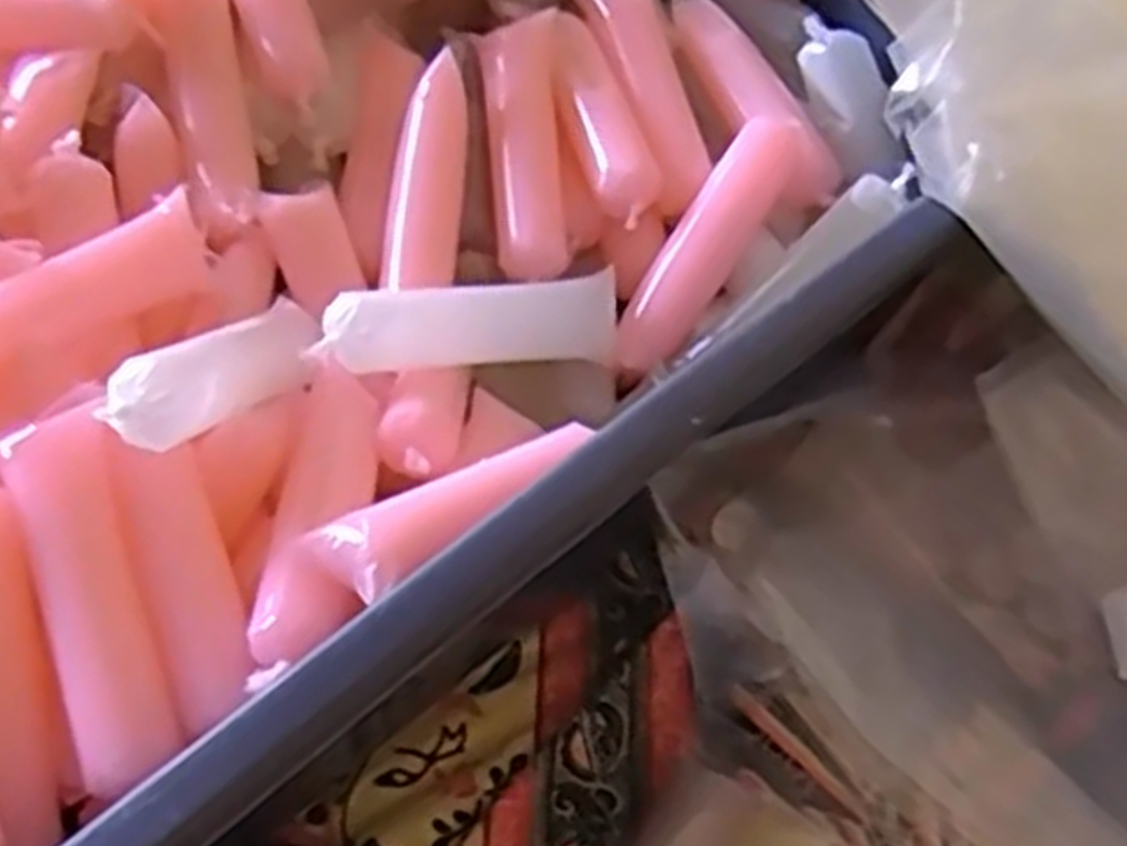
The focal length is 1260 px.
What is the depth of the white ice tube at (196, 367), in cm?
37.5
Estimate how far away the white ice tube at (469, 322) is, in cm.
42.6
